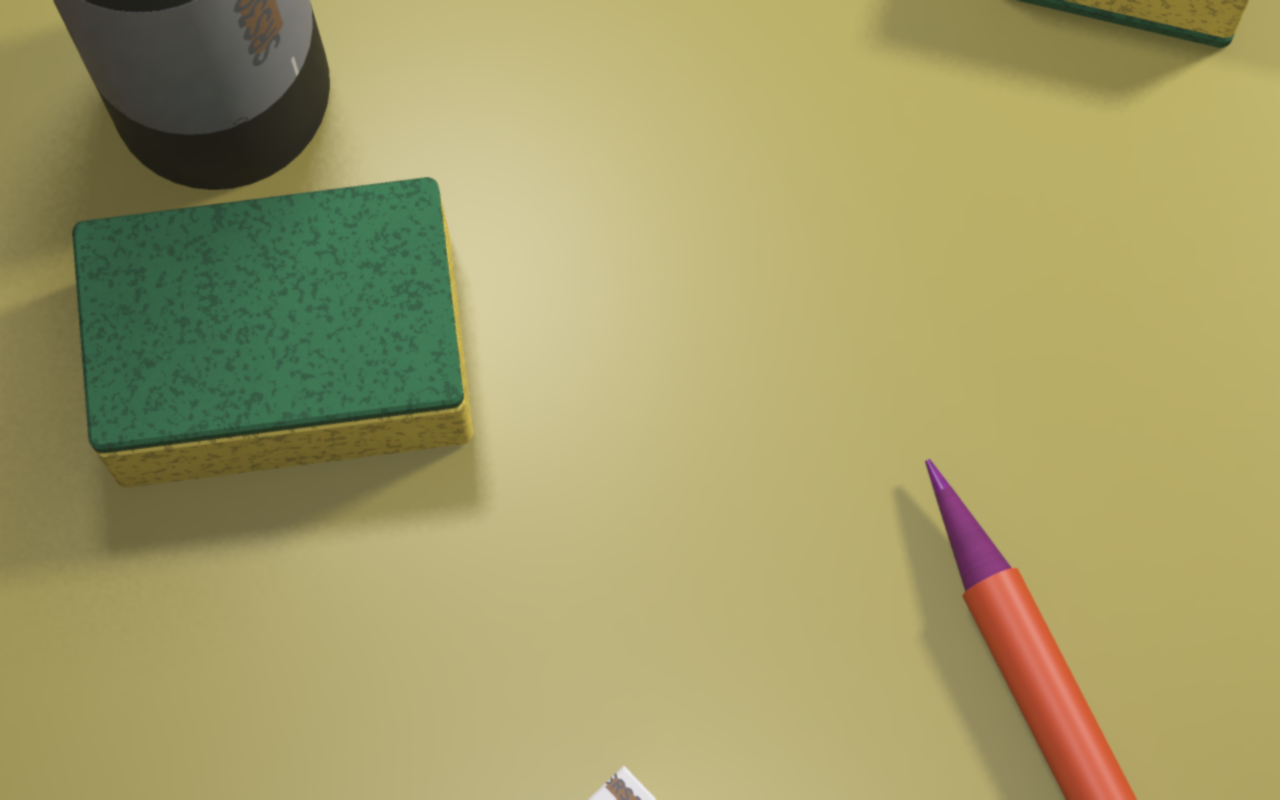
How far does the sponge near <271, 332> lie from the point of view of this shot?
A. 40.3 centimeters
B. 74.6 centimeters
B.
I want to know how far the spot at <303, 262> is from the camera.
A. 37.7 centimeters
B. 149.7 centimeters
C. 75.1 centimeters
C.
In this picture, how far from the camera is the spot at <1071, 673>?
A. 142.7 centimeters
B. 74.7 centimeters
B.
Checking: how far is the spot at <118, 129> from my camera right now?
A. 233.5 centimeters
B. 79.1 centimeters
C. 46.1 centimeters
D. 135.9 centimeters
B.
